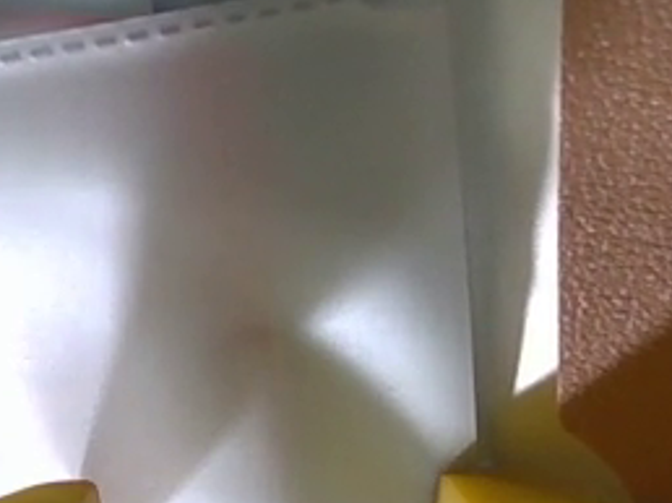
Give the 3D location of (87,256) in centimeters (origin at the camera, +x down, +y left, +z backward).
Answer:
(0.0, 2.2, -8.9)

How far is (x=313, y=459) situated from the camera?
0.094 m

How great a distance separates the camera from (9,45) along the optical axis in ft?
0.259

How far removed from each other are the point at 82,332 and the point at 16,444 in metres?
0.023

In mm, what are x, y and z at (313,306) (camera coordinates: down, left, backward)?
(4, 2, -85)

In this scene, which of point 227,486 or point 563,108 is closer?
point 563,108

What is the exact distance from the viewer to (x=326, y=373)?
0.291ft

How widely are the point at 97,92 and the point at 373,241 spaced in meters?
0.025

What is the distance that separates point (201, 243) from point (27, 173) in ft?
0.054

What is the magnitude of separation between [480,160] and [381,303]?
0.015 m

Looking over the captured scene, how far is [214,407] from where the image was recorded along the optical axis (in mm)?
93

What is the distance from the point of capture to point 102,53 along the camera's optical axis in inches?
3.01

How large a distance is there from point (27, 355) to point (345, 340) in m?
0.034

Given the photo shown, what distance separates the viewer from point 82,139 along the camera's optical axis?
8.1cm

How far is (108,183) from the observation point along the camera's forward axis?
0.274 feet

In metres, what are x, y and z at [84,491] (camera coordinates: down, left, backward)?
(0.020, 0.022, -0.088)

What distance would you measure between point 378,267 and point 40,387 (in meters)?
0.040

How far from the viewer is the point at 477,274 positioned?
0.085 meters

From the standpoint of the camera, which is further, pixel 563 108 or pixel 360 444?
pixel 360 444

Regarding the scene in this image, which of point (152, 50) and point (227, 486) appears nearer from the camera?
point (152, 50)

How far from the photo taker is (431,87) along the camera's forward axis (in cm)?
7.6
